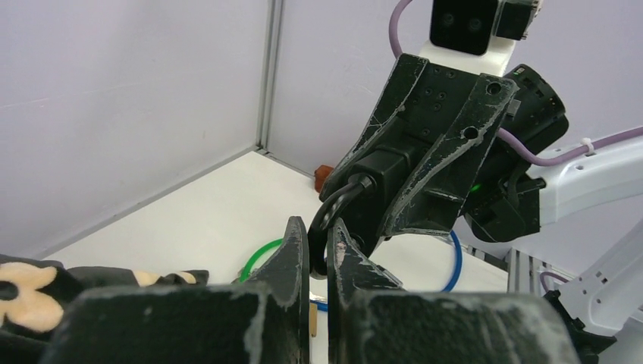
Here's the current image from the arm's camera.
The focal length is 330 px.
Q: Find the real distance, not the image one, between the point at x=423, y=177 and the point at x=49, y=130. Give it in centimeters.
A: It comes to 56.2 centimeters.
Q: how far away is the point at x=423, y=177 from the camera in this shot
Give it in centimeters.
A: 16.4 centimeters, roughly.
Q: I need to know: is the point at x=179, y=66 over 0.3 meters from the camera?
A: yep
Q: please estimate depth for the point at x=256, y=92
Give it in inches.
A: About 34.8 inches.
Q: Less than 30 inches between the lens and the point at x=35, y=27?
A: yep
